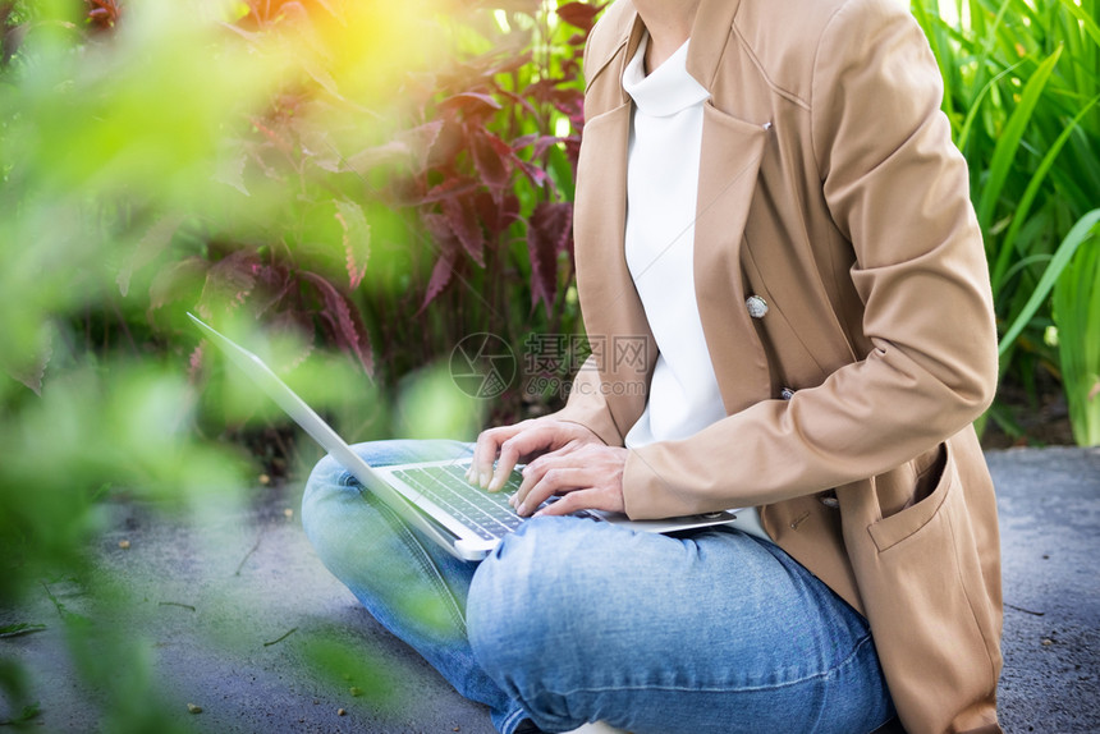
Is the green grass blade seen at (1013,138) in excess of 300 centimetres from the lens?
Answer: no
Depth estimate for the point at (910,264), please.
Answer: 97.2 centimetres
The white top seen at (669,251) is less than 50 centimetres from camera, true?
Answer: no
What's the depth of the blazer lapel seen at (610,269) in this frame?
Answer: 120.0 centimetres
